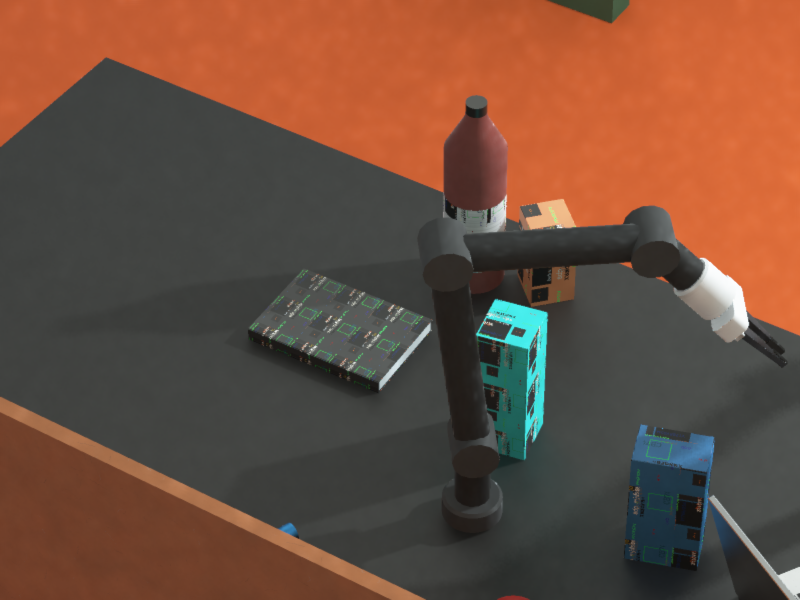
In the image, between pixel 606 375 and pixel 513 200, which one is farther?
pixel 513 200

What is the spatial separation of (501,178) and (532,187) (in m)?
1.715

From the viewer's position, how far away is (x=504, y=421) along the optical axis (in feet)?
11.153

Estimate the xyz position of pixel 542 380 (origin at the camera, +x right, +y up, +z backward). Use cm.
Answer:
(18.8, -10.6, -341.8)

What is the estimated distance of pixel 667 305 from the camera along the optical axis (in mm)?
3656

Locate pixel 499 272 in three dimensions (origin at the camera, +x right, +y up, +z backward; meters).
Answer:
(0.141, 0.039, -3.674)

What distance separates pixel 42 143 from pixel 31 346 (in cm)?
44.8

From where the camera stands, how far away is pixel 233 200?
383.1cm

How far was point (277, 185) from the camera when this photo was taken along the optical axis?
3856 millimetres

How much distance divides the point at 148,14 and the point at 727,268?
57.77 inches

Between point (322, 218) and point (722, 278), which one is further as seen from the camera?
point (322, 218)

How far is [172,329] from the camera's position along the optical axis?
3.626m

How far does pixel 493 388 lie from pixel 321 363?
0.299m

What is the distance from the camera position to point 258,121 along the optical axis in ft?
13.019

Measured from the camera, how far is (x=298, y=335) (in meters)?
3.585

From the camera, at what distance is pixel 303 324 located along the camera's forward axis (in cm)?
360.2

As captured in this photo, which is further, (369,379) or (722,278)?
(369,379)
